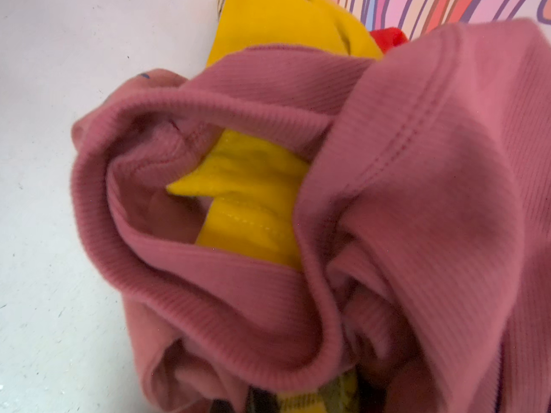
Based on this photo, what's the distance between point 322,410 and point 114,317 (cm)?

17.7 centimeters

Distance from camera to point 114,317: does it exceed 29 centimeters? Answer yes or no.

no

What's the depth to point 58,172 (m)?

0.199 meters

